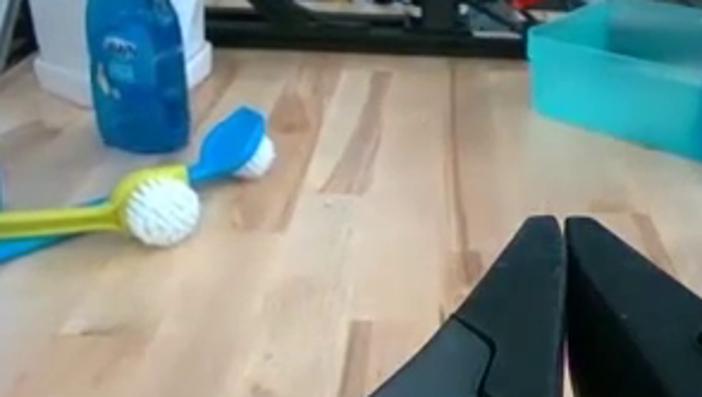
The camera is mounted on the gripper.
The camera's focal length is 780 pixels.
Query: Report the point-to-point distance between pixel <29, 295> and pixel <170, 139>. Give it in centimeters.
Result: About 17.5 cm
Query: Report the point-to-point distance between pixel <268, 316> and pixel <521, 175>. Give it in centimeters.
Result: About 20.9 cm
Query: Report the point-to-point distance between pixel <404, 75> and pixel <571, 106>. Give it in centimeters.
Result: About 16.7 cm
